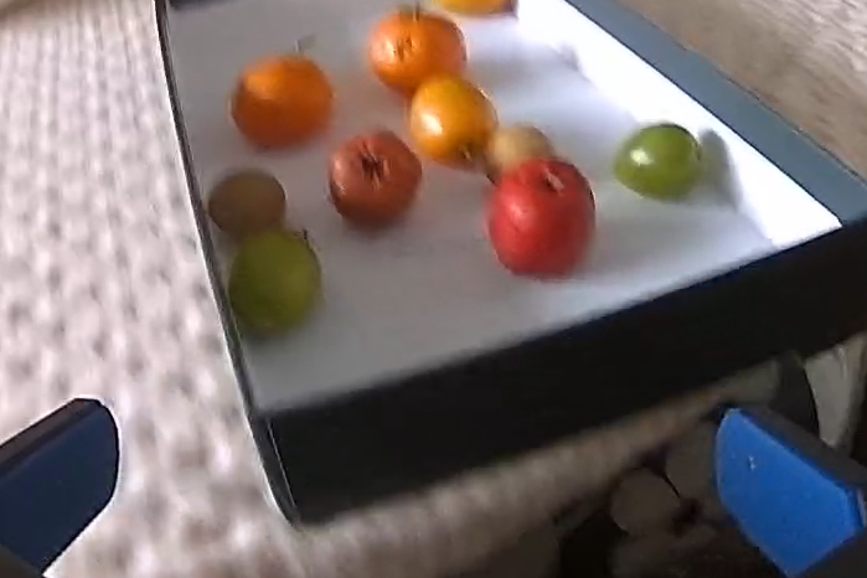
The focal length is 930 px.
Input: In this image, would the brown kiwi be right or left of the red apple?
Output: Left
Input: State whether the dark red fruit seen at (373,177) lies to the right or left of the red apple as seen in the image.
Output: Left
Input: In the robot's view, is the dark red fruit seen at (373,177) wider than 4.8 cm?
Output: Nope
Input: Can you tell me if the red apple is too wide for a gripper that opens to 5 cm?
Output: Nope
